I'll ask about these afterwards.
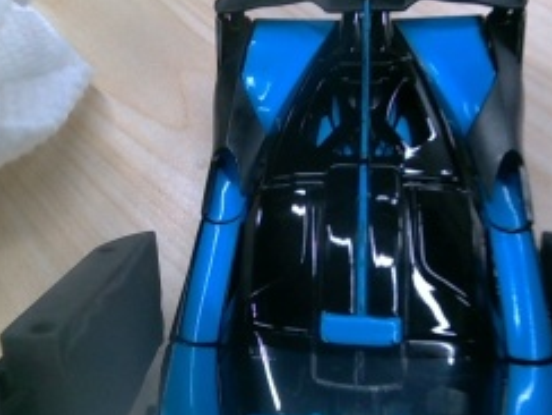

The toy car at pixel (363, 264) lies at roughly 0.07 m from the camera.
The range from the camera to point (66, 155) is 0.14 m.
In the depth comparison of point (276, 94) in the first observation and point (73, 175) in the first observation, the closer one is point (276, 94) in the first observation.
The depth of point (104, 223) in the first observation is 0.13 m.
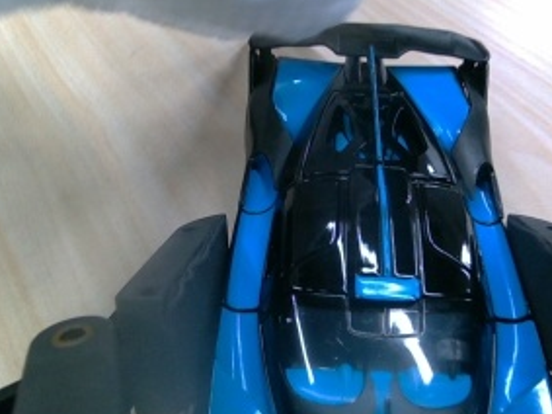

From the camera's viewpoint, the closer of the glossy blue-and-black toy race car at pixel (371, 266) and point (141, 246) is the glossy blue-and-black toy race car at pixel (371, 266).
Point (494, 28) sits 0.17 m from the camera.
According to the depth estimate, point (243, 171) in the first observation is 0.09 m from the camera.
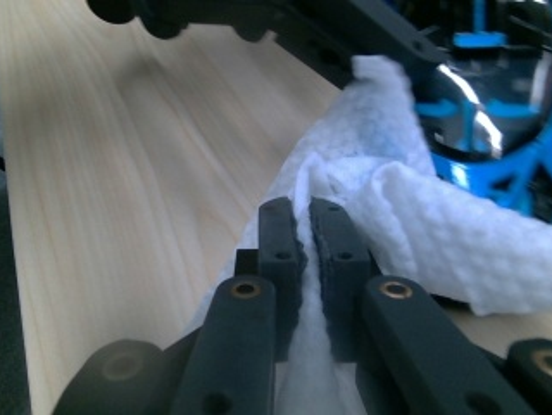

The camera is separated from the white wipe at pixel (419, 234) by 0.08 m.
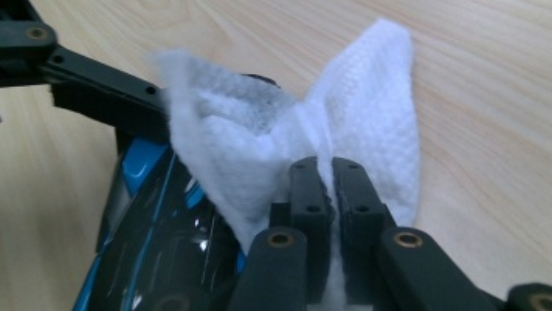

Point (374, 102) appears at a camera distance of 0.12 m.
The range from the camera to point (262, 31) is 0.19 m.
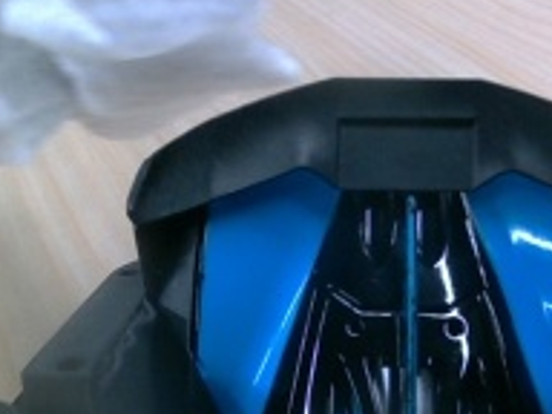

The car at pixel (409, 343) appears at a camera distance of 0.07 m.
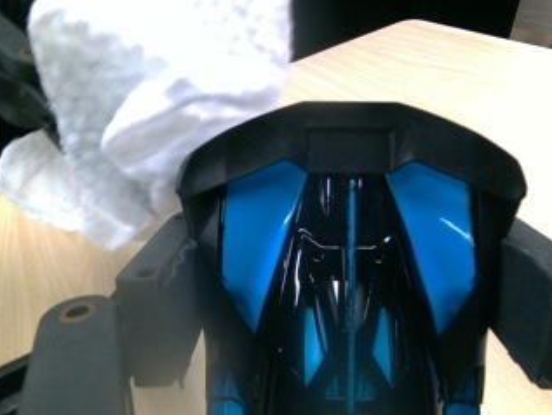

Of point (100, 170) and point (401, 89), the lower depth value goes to point (100, 170).
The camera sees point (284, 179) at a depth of 0.07 m.
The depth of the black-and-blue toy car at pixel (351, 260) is 0.07 m.
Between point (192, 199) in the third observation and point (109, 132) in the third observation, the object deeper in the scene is point (109, 132) in the third observation.
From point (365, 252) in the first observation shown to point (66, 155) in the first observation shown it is 0.10 m.
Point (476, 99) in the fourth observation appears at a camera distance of 0.13 m.
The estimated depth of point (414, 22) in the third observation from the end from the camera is 0.16 m.
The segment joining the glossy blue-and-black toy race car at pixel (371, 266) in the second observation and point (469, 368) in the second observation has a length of 0.02 m.
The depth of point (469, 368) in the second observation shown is 0.06 m.
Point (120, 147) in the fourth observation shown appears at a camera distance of 0.13 m.
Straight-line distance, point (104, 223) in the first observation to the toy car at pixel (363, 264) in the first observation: 0.08 m.
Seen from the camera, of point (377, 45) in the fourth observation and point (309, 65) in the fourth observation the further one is point (309, 65) in the fourth observation.
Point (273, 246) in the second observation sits 0.08 m from the camera.
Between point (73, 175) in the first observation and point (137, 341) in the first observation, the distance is 0.08 m.
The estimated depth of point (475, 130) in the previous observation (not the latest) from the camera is 0.07 m.
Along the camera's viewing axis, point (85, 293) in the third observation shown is 0.13 m out.
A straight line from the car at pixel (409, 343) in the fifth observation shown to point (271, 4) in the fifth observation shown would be 0.30 m long.
